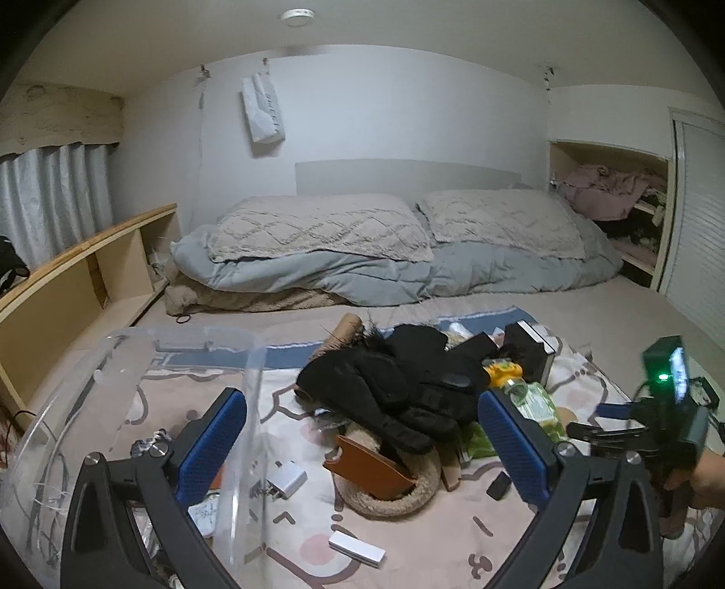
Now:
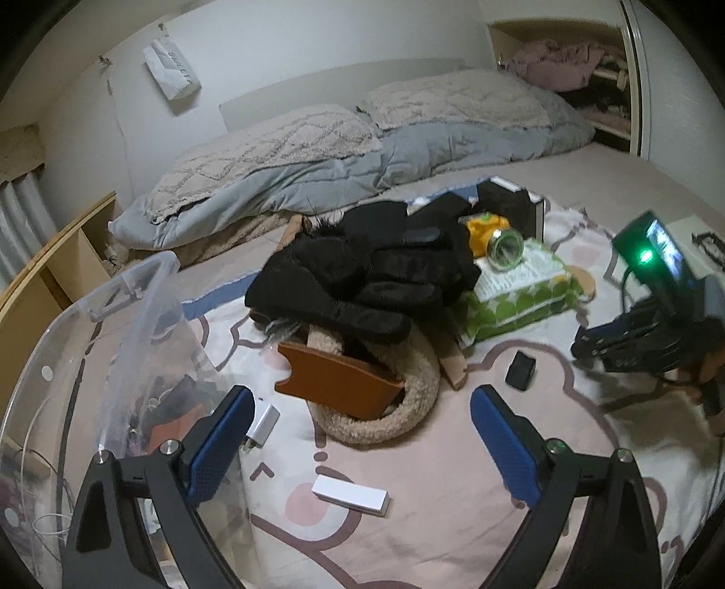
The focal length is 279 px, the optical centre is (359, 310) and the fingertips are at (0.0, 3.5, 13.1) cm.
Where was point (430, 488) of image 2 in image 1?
[415, 554]
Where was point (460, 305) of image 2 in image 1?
[467, 430]
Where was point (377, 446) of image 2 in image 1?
[383, 519]
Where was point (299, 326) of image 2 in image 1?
[347, 422]
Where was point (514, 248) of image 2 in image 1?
[520, 394]
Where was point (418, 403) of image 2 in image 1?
[421, 496]
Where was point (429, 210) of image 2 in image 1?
[464, 352]
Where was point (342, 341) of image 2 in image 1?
[380, 443]
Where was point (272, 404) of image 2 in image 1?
[304, 470]
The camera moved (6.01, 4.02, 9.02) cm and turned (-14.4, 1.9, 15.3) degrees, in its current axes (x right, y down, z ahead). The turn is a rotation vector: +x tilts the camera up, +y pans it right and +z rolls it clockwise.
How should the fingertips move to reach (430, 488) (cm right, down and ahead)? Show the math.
Same point in image 1: (415, 554)
Lens distortion: too large to triangulate
Depth ≈ 19.9 cm
Right of the camera ≈ 6.1 cm
Down from the camera ≈ 15.4 cm
Offset = (right, down, depth) - fingertips = (6.1, 15.4, 19.9) - (0.0, 3.5, 13.1) = (6.1, 11.9, 6.8) cm
Between the fingers? no
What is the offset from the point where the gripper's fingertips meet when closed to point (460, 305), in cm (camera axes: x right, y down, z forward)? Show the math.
Same point in image 1: (467, 430)
Lens distortion: too large to triangulate
Depth ≈ 29.2 cm
Right of the camera ≈ 11.0 cm
Down from the camera ≈ -0.5 cm
Offset = (right, down, depth) - fingertips = (11.0, -0.5, 29.2) - (0.0, 3.5, 13.1) = (11.0, -4.0, 16.1) cm
Between the fingers? no
